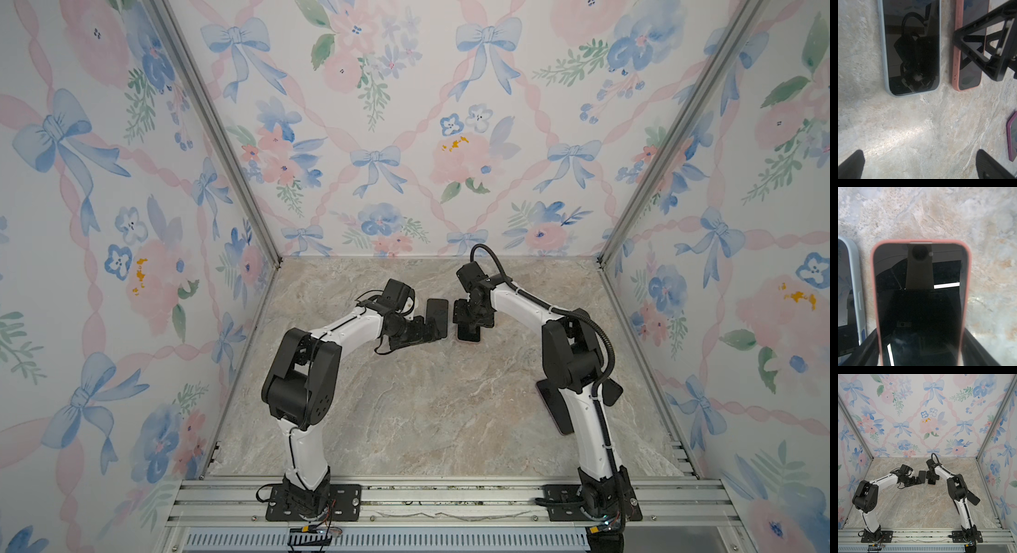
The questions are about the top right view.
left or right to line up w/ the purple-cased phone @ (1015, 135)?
right
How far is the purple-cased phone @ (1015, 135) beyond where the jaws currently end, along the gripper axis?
7.1 inches
